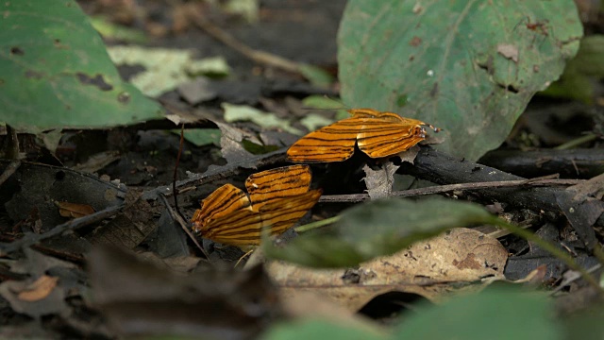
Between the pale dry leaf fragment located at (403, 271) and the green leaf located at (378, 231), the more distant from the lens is the pale dry leaf fragment.
